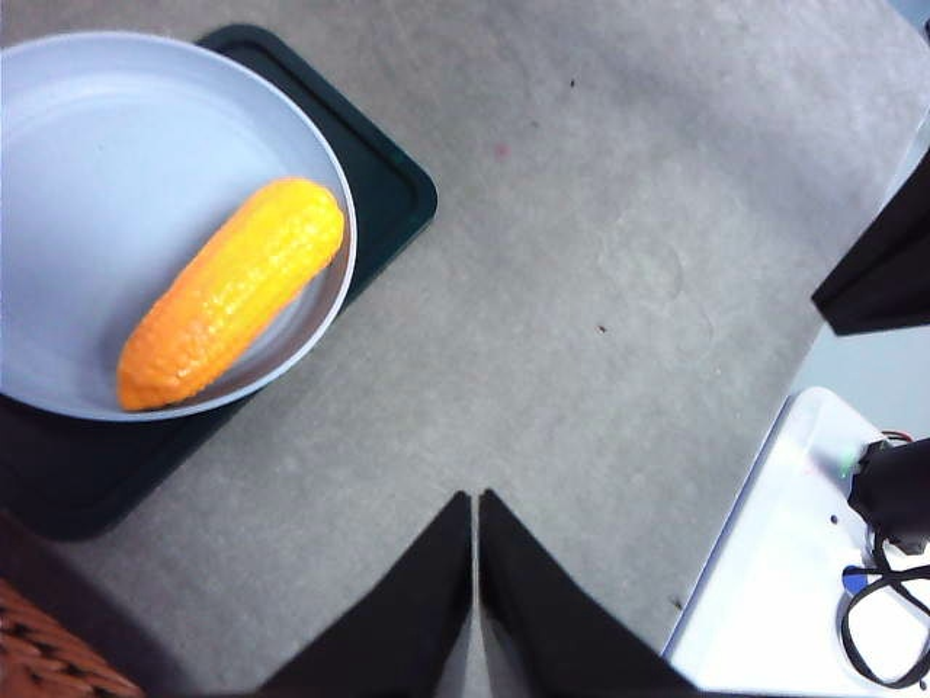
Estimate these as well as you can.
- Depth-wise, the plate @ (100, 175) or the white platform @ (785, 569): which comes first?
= plate
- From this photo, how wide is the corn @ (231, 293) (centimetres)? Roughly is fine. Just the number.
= 4
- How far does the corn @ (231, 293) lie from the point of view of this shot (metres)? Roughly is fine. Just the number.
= 0.29
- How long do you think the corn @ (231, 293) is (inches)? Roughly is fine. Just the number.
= 5
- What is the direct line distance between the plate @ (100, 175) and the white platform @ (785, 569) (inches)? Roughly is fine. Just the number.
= 17
